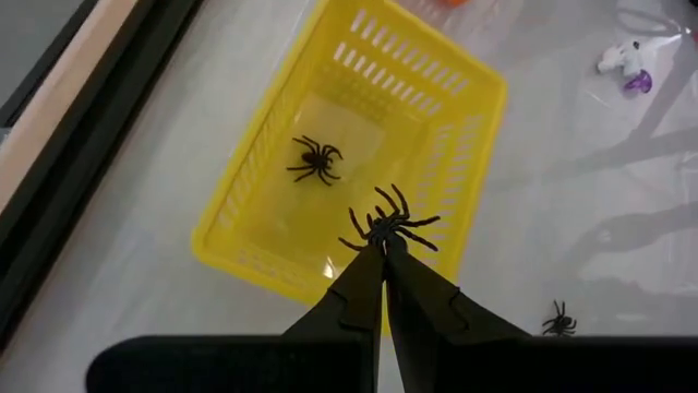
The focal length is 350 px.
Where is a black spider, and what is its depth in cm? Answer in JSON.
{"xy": [319, 159], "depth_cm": 20.5}
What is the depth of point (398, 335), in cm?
8.7
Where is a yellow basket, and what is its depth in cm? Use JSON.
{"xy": [378, 91], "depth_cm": 22.6}
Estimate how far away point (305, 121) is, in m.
0.21
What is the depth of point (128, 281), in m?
0.17
